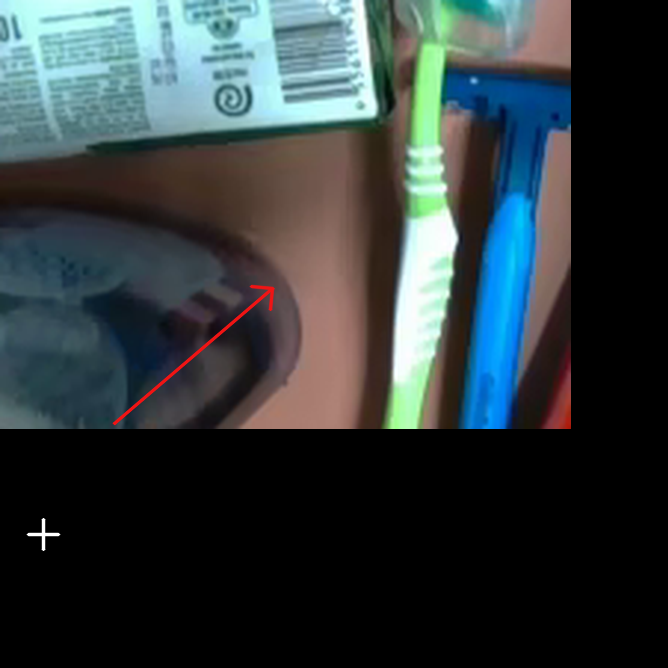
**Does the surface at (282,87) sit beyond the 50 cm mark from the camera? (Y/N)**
N.

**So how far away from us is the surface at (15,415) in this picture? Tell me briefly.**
About 14.0 cm from the camera.

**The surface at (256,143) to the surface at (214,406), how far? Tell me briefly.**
Roughly 6.3 cm.

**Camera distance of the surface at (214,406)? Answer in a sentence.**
It's roughly 18.2 cm from the lens.

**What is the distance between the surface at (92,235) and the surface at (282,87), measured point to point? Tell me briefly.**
About 5.0 cm.

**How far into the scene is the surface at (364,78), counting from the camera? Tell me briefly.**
Looks like 18.2 cm.

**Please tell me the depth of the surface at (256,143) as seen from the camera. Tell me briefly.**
About 21.8 cm.

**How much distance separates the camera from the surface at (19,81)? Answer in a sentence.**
The surface at (19,81) sits about 20.1 cm away.

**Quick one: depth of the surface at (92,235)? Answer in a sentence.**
The camera is 20.1 cm from the surface at (92,235).

